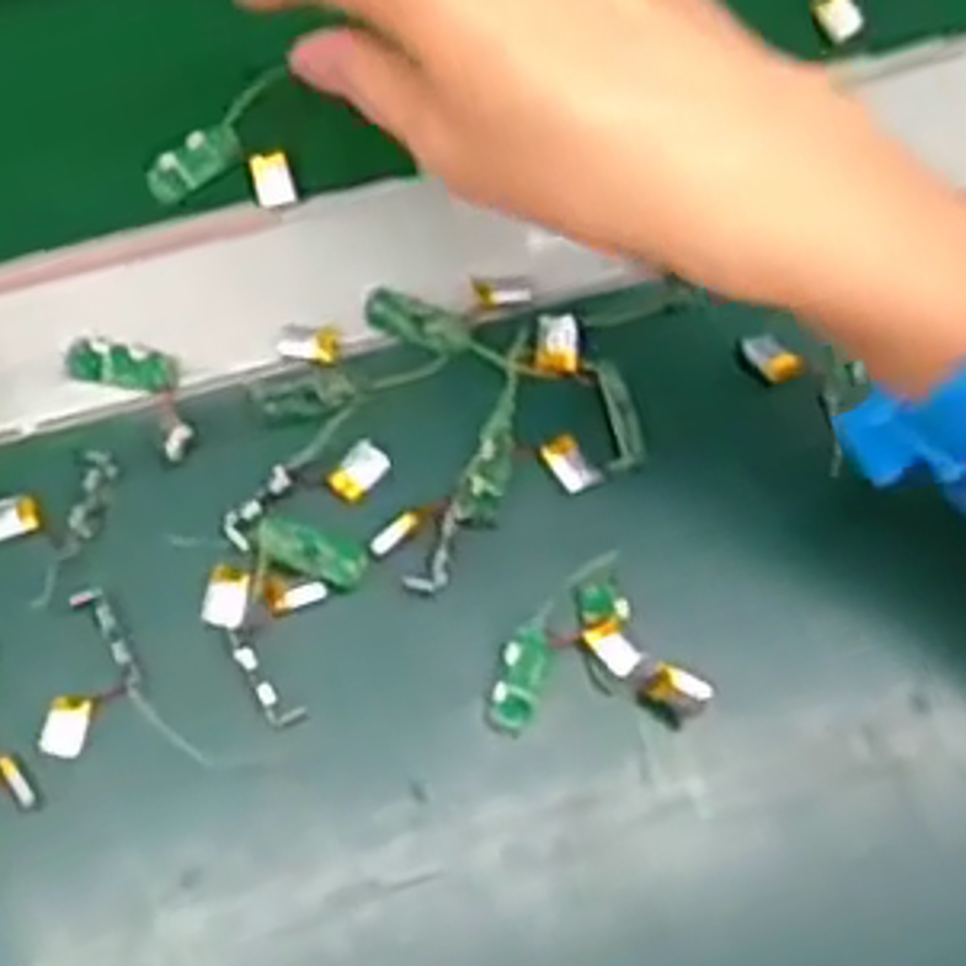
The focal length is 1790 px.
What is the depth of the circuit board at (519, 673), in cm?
45.4
